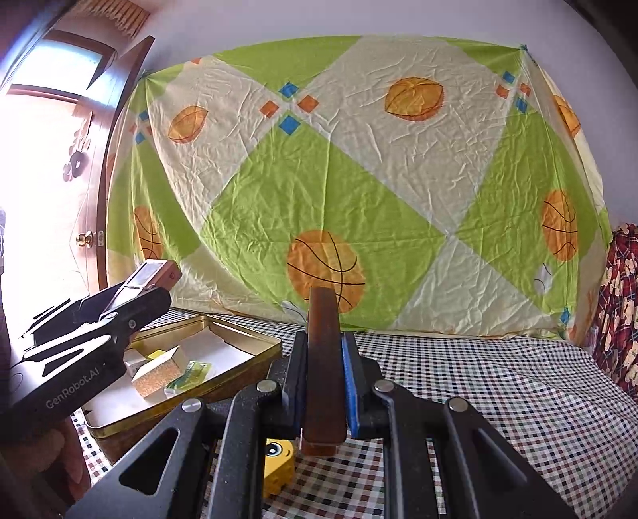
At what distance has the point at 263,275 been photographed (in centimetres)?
50.1

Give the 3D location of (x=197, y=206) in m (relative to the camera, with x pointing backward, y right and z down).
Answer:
(-0.508, -0.291, -0.161)

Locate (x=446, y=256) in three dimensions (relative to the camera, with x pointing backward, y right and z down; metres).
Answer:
(-0.417, 0.234, -0.035)

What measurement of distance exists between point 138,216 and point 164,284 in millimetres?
605

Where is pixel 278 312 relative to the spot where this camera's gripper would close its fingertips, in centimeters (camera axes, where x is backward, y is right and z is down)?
(-40.0, -9.6, 4.7)

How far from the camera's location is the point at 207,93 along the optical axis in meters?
0.466

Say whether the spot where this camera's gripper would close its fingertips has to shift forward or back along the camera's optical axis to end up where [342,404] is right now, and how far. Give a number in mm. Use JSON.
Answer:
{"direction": "back", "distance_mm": 44}

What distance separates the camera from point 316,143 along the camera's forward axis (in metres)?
0.438

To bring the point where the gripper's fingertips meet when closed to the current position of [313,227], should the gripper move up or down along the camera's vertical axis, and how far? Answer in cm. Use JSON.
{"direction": "up", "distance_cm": 12.6}

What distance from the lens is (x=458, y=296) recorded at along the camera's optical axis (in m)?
0.421

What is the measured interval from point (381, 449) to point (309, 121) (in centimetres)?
55.1

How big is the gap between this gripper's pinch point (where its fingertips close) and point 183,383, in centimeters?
20.9

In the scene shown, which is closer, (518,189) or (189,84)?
(518,189)

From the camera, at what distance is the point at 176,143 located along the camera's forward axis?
496 mm

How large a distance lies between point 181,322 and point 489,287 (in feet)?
1.915

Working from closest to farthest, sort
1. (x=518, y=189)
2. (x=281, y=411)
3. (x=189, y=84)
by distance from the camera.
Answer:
(x=281, y=411)
(x=518, y=189)
(x=189, y=84)

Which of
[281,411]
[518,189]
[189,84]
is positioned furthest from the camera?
[189,84]

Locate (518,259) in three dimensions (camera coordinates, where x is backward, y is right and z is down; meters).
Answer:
(-0.381, 0.401, -0.031)

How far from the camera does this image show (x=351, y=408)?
0.237 ft

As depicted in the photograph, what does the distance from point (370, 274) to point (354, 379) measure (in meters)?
0.380

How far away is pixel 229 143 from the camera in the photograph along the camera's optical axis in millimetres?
472

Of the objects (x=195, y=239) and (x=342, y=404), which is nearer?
(x=342, y=404)

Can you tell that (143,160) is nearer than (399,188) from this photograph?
No

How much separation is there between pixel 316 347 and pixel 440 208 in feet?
1.340

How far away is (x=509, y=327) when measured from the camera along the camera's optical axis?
397 millimetres

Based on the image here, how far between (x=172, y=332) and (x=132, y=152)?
630 mm

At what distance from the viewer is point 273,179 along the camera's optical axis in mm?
463
